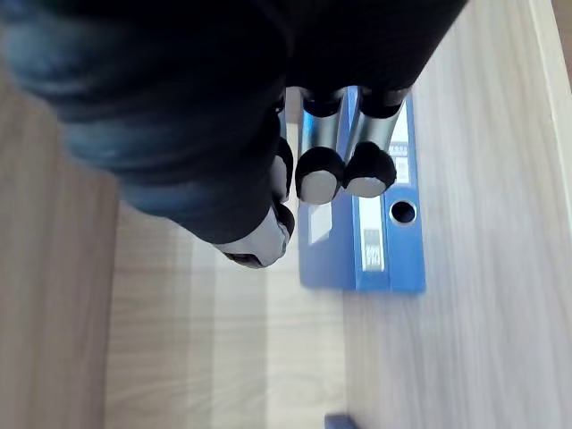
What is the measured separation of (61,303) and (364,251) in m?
0.326

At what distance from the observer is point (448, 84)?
229mm

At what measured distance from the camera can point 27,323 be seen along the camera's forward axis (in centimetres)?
24.4

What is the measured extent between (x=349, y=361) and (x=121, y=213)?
44.2 centimetres

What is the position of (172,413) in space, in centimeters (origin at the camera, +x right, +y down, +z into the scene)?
(-15.7, 28.0, 39.8)

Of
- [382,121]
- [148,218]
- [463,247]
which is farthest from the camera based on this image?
[148,218]

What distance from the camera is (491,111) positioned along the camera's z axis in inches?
7.56

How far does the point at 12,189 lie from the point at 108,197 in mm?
173

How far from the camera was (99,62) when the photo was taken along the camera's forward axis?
0.041 m

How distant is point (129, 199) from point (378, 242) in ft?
0.717

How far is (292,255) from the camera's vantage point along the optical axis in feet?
1.557

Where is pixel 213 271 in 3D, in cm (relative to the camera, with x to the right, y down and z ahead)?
(-10.7, 7.7, 44.4)

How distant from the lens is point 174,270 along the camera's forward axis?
0.432 metres

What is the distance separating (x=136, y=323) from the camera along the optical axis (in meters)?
0.410

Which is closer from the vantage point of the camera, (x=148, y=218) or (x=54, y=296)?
(x=54, y=296)

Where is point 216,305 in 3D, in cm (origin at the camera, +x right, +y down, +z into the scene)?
(-9.9, 13.0, 43.6)

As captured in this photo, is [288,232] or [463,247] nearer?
[288,232]

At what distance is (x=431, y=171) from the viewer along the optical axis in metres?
0.244

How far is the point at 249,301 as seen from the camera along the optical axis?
0.448m

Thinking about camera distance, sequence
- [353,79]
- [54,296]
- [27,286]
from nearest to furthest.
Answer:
[353,79] < [27,286] < [54,296]

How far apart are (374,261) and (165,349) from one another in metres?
0.347

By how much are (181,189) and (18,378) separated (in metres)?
0.300

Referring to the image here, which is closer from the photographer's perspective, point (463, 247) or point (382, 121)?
point (382, 121)
